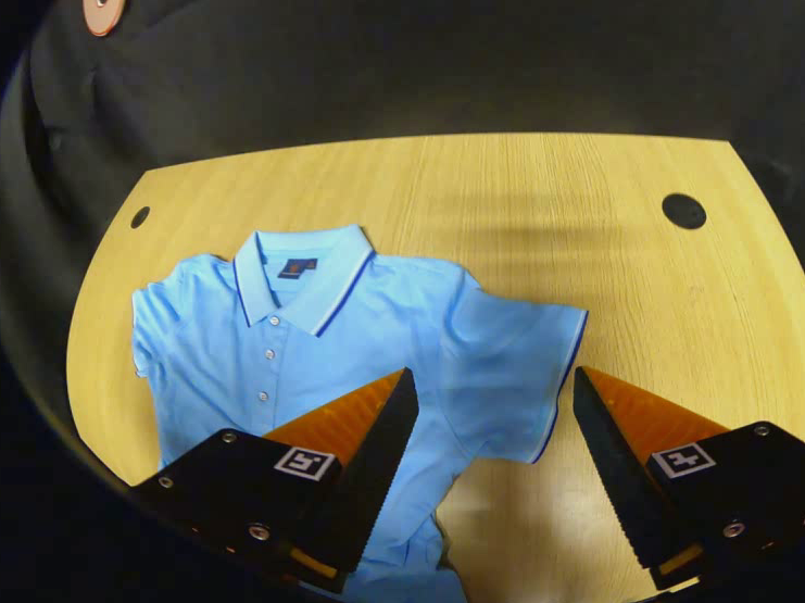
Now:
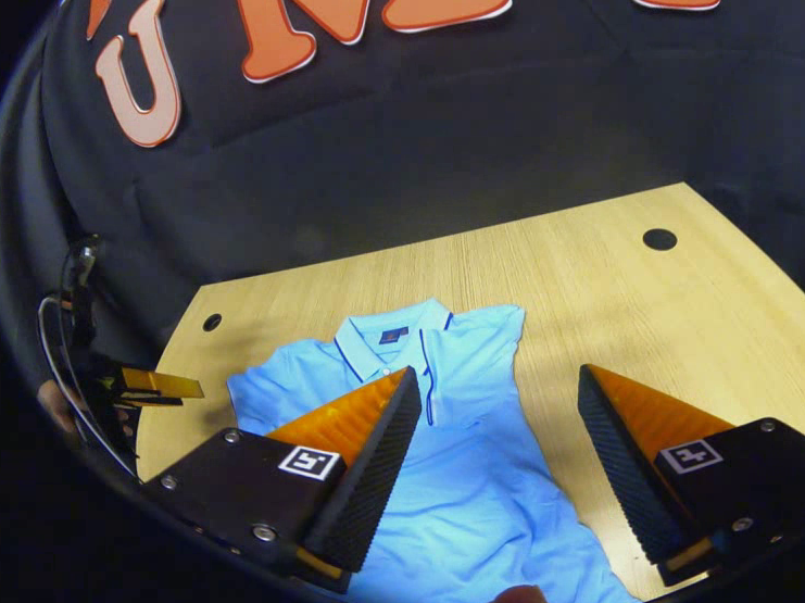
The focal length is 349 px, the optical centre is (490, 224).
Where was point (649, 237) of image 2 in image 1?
[670, 204]
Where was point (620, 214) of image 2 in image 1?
[640, 161]
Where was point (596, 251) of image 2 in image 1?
[595, 204]
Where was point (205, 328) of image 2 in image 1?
[133, 224]
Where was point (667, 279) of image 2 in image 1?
[677, 267]
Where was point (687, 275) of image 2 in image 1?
[702, 267]
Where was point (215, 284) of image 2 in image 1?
[158, 168]
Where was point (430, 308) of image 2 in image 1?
[350, 237]
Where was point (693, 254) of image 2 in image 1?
[718, 242]
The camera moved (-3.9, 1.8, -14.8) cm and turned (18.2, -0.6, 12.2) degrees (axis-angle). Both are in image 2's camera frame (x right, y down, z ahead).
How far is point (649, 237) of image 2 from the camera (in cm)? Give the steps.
Match in image 1: (670, 204)
Lens distortion: too large to triangulate
Depth ≈ 49.5 cm
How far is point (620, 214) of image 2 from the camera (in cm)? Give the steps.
Match in image 1: (640, 161)
Lens distortion: too large to triangulate
Depth ≈ 56.1 cm
